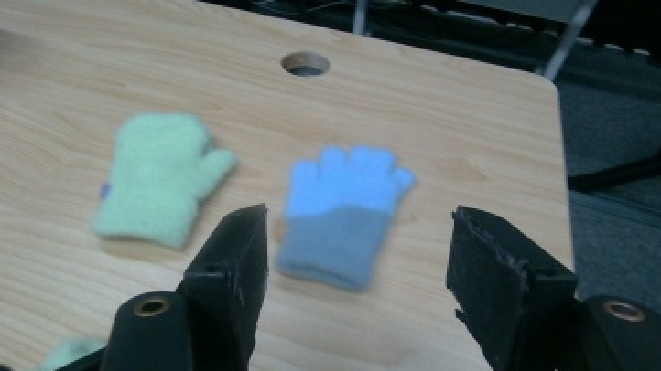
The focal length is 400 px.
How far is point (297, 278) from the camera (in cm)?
24.3
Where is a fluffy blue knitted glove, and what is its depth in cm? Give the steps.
Pixel: (348, 189)
Edge pixels: (288, 201), (388, 225)
Size in pixels = sqrt((388 - 288)**2 + (225 - 201)**2) = 103 px
True size ~ 7.0 cm
Depth = focal length * true size / size in pixels = 400 * 7.0 / 103 = 27.2 cm
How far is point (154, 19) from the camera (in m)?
0.45
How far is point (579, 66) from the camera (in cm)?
168.4
